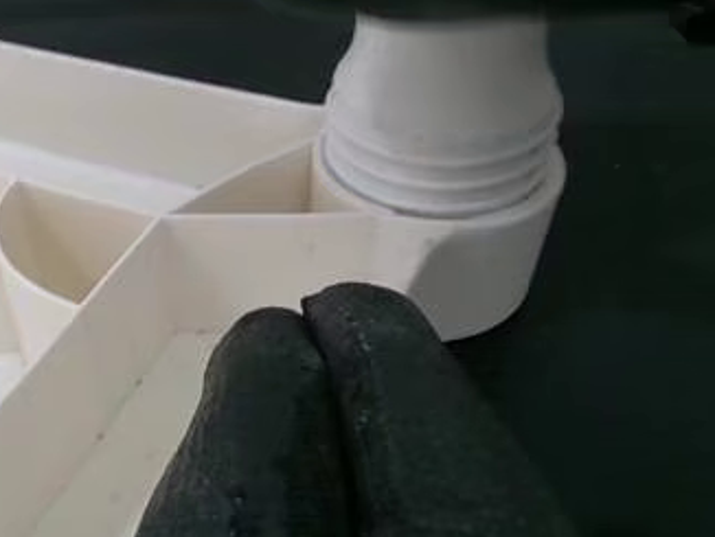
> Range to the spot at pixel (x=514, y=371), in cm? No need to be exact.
~23cm
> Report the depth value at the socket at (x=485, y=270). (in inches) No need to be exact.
~8in
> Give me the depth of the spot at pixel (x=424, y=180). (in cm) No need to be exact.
~20cm
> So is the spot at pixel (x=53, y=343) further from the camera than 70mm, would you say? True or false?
true
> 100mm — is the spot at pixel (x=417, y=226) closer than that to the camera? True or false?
false
